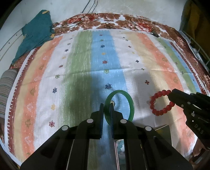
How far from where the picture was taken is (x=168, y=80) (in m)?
0.283

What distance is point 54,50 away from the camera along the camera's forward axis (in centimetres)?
35.5

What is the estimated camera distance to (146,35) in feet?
1.613

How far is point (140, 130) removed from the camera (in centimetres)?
6.7

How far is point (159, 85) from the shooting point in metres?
0.268

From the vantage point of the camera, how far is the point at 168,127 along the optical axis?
138 millimetres

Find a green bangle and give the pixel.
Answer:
[129, 102]

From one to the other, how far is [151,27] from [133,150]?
935 mm

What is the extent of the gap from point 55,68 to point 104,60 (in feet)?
0.699

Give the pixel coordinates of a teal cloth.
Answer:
[35,35]

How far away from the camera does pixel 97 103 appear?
0.233 metres

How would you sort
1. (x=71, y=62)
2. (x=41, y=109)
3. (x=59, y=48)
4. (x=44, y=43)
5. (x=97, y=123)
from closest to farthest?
(x=97, y=123), (x=41, y=109), (x=71, y=62), (x=59, y=48), (x=44, y=43)

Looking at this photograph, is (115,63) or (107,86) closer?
(107,86)

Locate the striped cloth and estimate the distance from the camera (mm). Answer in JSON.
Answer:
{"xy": [78, 65], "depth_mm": 302}

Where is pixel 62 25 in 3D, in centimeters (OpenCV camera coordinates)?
(-42.7, -58.7, 52.0)

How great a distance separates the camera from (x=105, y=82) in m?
0.268

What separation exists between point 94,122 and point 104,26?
2.256ft

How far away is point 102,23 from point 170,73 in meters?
0.634

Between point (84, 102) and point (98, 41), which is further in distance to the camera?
point (98, 41)

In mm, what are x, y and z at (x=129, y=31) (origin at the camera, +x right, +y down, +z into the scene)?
(172, -418, 494)
